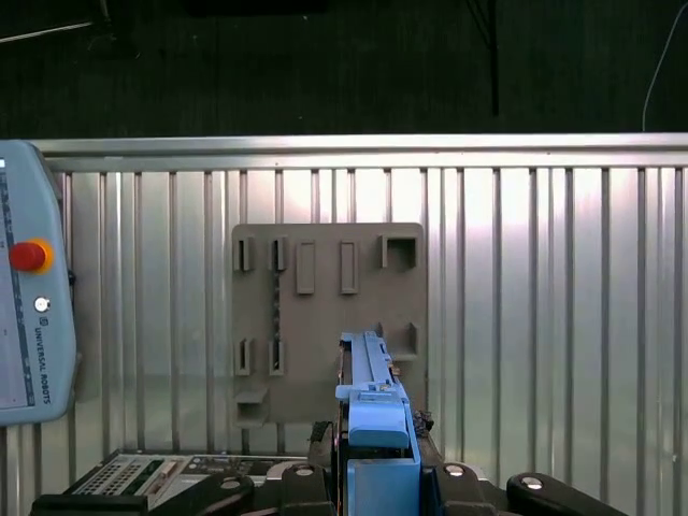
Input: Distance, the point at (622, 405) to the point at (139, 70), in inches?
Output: 57.4 inches or so.
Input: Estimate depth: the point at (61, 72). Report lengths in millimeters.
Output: Estimated at 1297 millimeters.
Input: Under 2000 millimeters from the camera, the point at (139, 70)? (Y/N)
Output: Y.
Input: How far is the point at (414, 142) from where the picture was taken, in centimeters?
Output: I'd say 46.2 centimeters.
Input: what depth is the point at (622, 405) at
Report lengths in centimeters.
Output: It's 46.4 centimeters away.
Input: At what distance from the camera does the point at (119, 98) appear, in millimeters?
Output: About 1297 millimeters.
